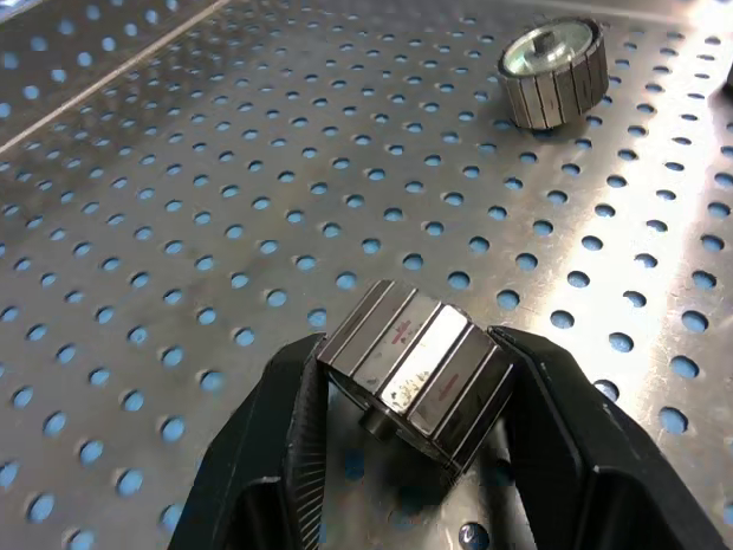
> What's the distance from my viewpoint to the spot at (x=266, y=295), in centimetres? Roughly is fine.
Around 14 cm.
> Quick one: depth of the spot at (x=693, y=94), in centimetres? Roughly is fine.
Around 18 cm.
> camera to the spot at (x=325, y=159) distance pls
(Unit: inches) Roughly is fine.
Around 7 in.
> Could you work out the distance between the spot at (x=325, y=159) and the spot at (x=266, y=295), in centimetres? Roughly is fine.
Around 6 cm.
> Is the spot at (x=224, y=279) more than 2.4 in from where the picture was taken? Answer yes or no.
Yes.
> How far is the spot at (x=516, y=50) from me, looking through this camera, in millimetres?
Around 171 mm.
